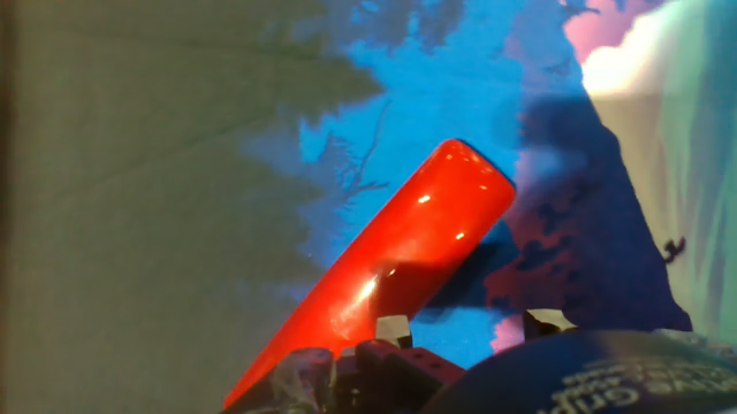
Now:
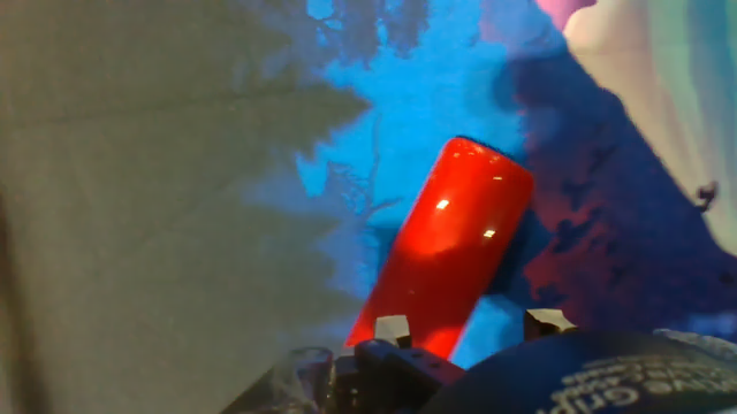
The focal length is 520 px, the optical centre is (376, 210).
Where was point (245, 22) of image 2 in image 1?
out of view
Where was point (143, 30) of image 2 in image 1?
out of view
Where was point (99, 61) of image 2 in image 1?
out of view
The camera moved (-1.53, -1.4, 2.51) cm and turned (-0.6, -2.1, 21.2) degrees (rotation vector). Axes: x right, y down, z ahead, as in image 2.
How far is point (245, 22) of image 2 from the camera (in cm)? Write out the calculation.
Match in image 1: out of view, so can't triangulate
Estimated depth: about 26.8 cm
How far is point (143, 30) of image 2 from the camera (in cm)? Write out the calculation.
Match in image 1: out of view, so can't triangulate
Estimated depth: about 27.4 cm
